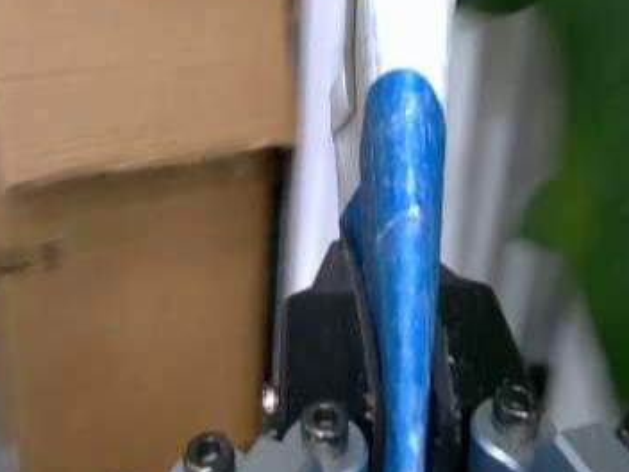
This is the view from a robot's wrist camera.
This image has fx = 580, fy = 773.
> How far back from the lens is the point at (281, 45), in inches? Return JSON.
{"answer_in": 26.9}
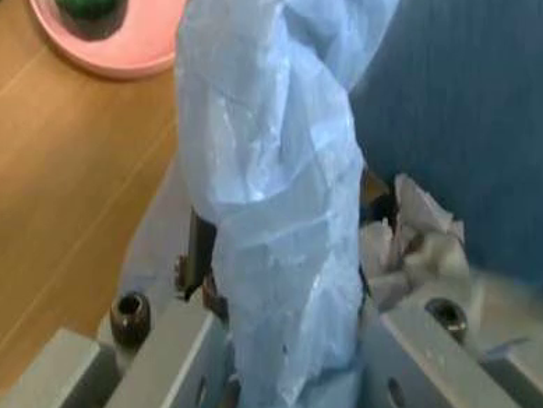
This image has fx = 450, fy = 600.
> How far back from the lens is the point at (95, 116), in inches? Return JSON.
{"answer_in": 17.0}
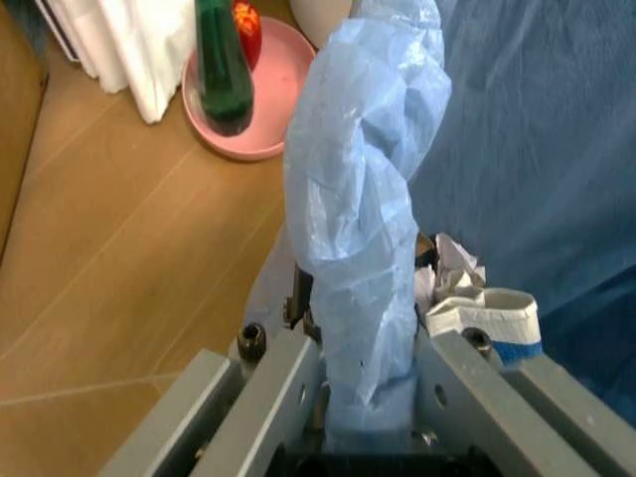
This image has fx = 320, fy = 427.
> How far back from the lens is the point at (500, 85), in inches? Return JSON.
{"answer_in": 7.0}
